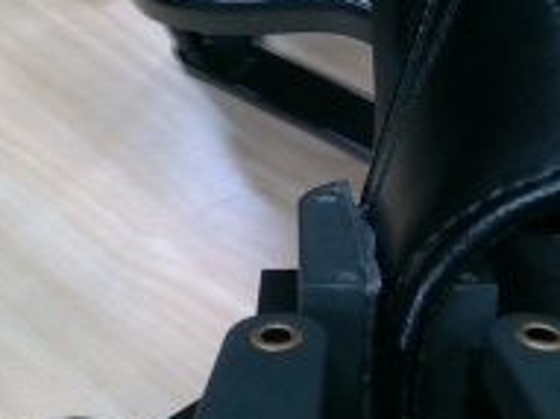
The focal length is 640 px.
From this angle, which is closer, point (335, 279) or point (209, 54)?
point (335, 279)

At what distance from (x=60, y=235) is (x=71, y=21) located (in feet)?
0.467

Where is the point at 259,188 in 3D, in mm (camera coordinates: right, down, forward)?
(-10, -11, 334)

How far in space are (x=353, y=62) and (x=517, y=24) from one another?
268 millimetres

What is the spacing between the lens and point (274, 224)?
1.065ft

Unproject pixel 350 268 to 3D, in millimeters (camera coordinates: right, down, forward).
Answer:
(9, 8, 84)

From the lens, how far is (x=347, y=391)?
0.082m

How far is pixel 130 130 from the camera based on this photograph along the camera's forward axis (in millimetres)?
365

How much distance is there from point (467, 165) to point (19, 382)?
302 millimetres

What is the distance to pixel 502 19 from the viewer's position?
0.088 m

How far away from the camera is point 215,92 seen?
1.184ft

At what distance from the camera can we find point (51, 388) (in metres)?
0.320

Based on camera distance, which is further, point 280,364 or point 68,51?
point 68,51

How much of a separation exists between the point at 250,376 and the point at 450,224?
0.031m

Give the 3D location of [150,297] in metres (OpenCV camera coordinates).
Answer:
(-0.064, 0.044, 0.326)

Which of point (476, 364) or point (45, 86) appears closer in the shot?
point (476, 364)

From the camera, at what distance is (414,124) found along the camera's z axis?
9.5cm

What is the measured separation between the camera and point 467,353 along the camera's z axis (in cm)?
8.0

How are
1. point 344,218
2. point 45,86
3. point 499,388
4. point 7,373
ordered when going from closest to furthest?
point 499,388, point 344,218, point 7,373, point 45,86

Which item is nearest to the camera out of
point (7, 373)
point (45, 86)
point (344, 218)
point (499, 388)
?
point (499, 388)

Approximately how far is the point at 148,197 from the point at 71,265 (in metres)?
0.053

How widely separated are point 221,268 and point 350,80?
122 millimetres

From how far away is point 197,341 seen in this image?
12.30 inches
